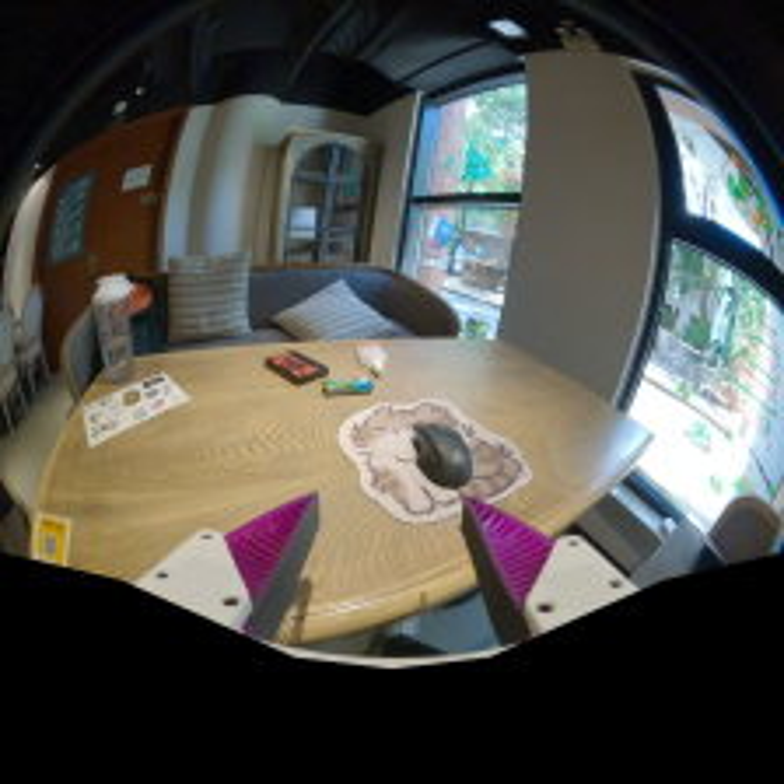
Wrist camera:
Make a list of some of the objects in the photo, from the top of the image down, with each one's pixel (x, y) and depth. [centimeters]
1. glass door cabinet: [327, 180]; 197.1 cm
2. striped pillow: [208, 295]; 118.9 cm
3. gray sofa: [414, 309]; 160.2 cm
4. striped pillow: [330, 313]; 140.4 cm
5. white bottle: [369, 355]; 66.1 cm
6. black and red box: [295, 365]; 58.0 cm
7. green battery: [337, 386]; 53.0 cm
8. white sticker sheet: [376, 439]; 43.3 cm
9. black computer mouse: [442, 453]; 36.8 cm

